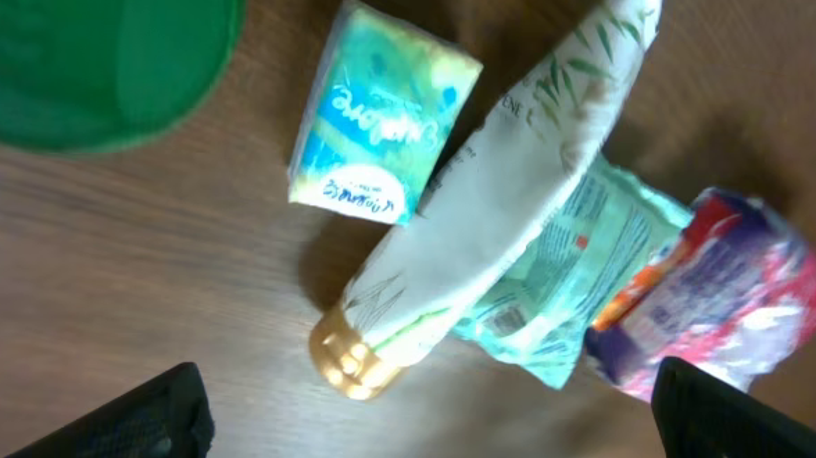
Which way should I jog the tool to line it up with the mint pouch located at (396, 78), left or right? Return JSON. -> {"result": "left"}
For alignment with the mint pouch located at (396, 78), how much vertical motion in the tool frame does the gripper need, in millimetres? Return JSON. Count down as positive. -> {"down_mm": -50}
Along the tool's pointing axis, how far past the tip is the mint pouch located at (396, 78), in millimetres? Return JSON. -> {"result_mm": 90}
